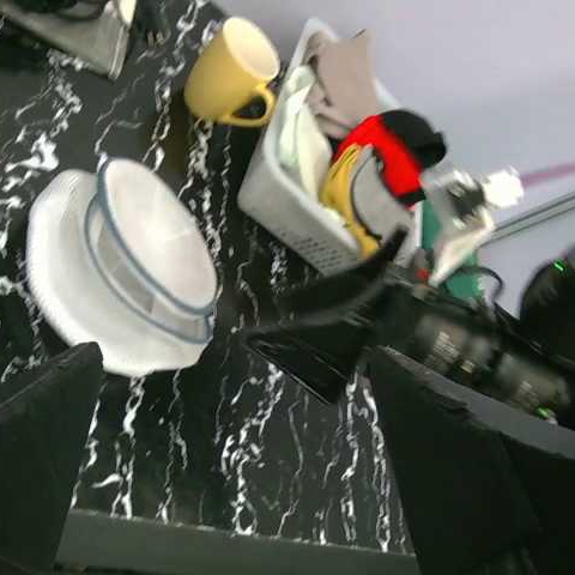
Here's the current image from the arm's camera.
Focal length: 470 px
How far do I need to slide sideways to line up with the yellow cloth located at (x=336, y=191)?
4.1 inches to the right
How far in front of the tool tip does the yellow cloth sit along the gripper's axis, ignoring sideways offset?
13.8 inches
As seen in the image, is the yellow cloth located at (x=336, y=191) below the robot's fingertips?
no
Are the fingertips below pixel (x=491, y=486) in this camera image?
no
